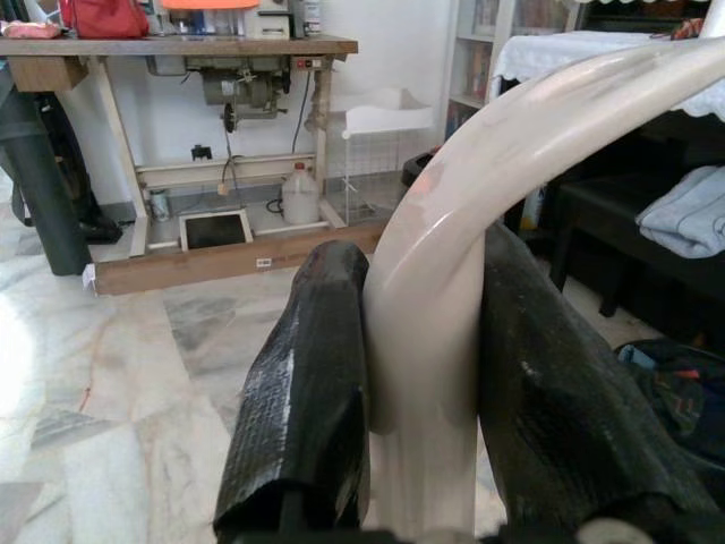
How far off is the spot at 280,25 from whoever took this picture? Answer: Close to 145.6cm.
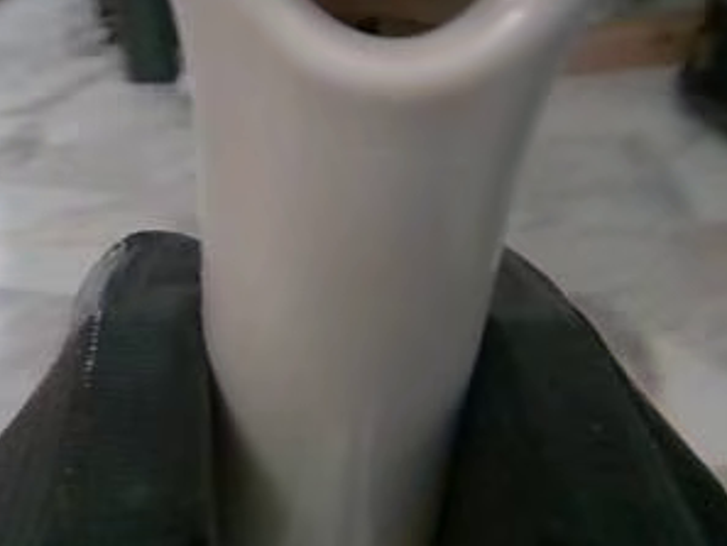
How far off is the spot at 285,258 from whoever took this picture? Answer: Close to 6.3cm.
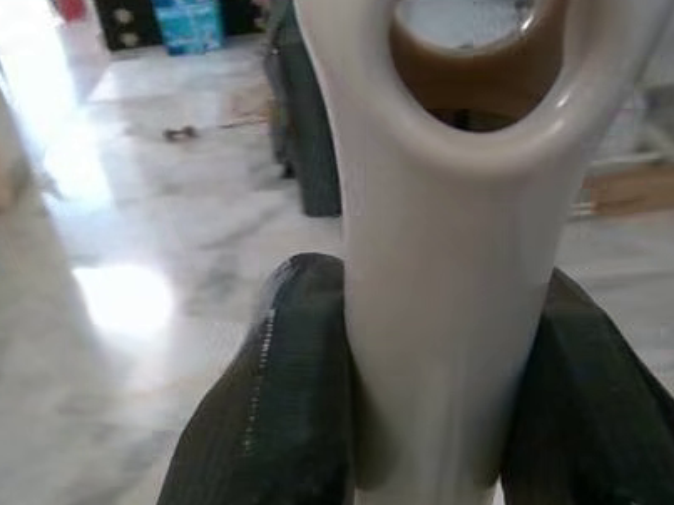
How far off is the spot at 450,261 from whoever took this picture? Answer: Close to 6.1cm.
